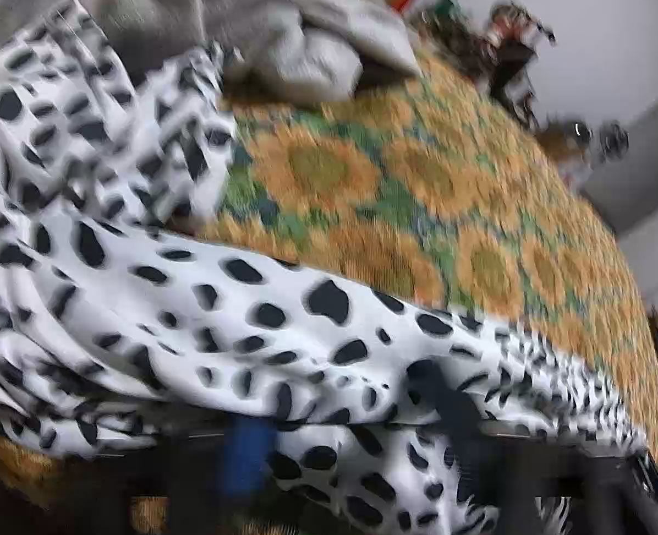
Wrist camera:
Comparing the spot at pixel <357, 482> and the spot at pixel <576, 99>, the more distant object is the spot at pixel <576, 99>.
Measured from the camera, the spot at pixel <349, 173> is 21.0 centimeters away.
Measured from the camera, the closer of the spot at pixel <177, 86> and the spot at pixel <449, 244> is the spot at pixel <177, 86>.
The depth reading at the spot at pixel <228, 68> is 17.2 centimeters.
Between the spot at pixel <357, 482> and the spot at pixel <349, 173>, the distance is 17.3 centimeters.
